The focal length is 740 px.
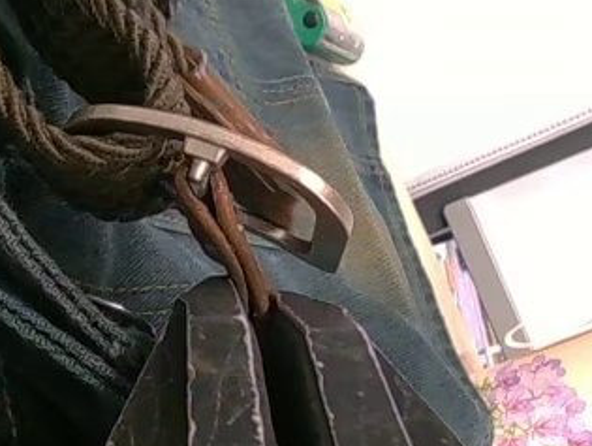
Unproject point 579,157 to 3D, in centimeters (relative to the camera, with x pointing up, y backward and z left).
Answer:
(6.6, -79.2, -28.6)

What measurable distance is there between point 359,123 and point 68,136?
42.4 cm

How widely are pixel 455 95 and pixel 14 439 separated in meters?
0.761

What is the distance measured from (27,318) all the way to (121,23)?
0.043 metres

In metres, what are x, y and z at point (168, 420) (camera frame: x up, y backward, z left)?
(-0.018, -0.065, 0.011)

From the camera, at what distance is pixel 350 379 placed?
73mm

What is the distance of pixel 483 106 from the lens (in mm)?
810

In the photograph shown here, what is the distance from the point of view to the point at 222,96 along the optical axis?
0.344ft

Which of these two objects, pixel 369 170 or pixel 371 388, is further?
pixel 369 170

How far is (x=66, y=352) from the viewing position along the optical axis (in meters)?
0.089

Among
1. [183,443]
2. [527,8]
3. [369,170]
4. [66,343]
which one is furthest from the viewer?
[527,8]

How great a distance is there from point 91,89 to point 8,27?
0.048 ft

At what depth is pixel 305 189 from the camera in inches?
3.87

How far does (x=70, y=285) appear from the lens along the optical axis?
9.1cm

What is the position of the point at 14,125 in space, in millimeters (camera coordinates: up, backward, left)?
(12, -90, 35)

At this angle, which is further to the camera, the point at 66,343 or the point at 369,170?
the point at 369,170

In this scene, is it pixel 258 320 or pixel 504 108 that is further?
pixel 504 108

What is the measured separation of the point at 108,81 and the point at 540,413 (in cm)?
40.8

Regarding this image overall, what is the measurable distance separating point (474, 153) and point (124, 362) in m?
0.761

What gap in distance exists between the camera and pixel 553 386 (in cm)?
45.1

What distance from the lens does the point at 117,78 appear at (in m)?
0.103

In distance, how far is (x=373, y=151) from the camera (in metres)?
0.502

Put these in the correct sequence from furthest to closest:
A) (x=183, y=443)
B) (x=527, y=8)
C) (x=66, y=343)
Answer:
(x=527, y=8) → (x=66, y=343) → (x=183, y=443)
